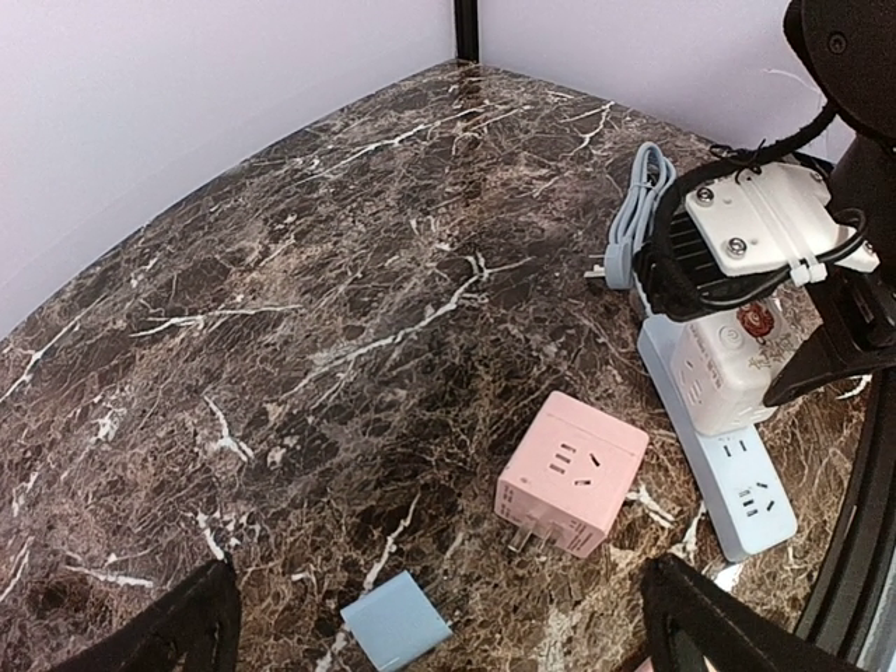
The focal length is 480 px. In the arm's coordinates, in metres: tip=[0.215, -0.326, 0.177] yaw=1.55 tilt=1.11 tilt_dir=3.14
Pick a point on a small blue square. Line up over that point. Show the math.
Small blue square: at (394, 622)
Where the gripper would land: (461, 640)
Offset right in the image ≈ -0.033 m
Offset up in the image ≈ 0.008 m
Image right, in the arm's axes = (cos(yaw), sin(yaw)) = (cos(1.55), sin(1.55)) = (0.021, 1.000)
Image up, in the arm's axes = (-sin(yaw), cos(yaw)) = (-1.000, 0.021)
Move = offset right × image right + offset up × image up = -0.033 × (0.021, 1.000) + 0.008 × (-1.000, 0.021) = (-0.009, -0.033) m
Goal = tip + move = (0.215, -0.326) + (-0.009, -0.033) = (0.206, -0.359) m
Length of the move = √((-0.009)² + (-0.033)²) = 0.034 m
Already lined up (within 0.02 m)? 0.034 ≥ 0.02, so no
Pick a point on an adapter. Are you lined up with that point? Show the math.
Adapter: at (564, 483)
Where the gripper would land: (461, 640)
Offset right in the image ≈ 0.052 m
Offset up in the image ≈ 0.067 m
Image right, in the arm's axes = (cos(yaw), sin(yaw)) = (cos(1.55), sin(1.55)) = (0.021, 1.000)
Image up, in the arm's axes = (-sin(yaw), cos(yaw)) = (-1.000, 0.021)
Move = offset right × image right + offset up × image up = 0.052 × (0.021, 1.000) + 0.067 × (-1.000, 0.021) = (-0.066, 0.053) m
Goal = tip + move = (0.215, -0.326) + (-0.066, 0.053) = (0.149, -0.273) m
Length of the move = √((-0.066)² + 0.053²) = 0.085 m
Lined up (within 0.02 m)? 0.085 ≥ 0.02, so no
